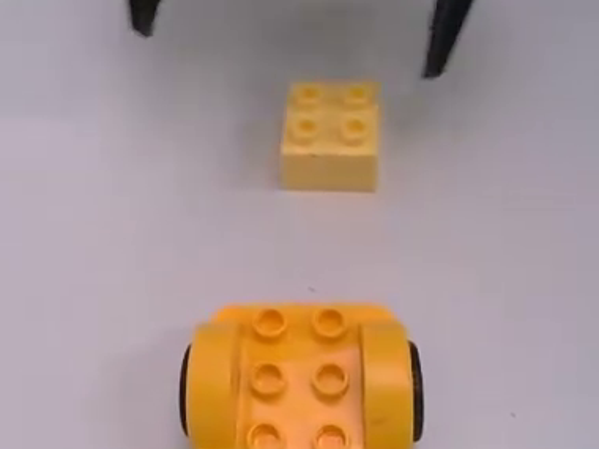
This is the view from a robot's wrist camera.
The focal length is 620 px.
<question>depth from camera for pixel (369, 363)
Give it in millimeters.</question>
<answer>148</answer>
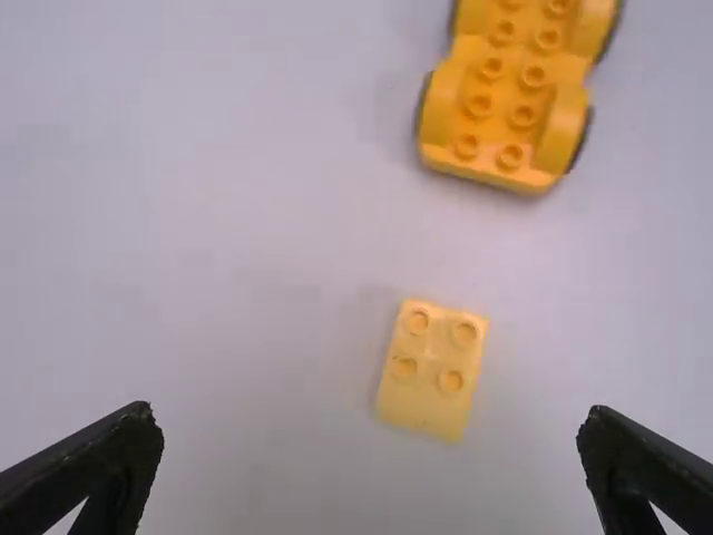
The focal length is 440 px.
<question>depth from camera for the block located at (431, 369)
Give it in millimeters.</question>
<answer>150</answer>
